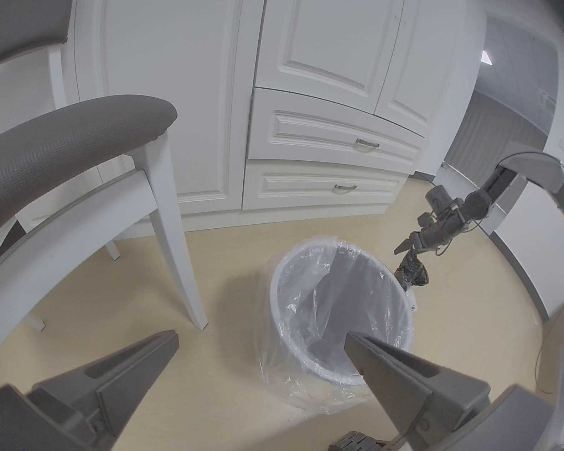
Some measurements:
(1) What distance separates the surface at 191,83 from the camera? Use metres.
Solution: Around 0.319m.
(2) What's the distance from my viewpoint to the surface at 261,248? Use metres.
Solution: The surface at 261,248 sits about 0.607m away.
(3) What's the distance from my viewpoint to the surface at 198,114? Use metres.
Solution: Its depth is about 0.370m.
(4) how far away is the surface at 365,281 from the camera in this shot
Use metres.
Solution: I'd say 0.326m.
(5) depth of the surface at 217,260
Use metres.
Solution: Close to 0.530m.
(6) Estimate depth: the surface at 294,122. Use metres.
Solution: Approximately 0.462m.
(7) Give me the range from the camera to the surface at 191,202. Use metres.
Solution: 0.514m.
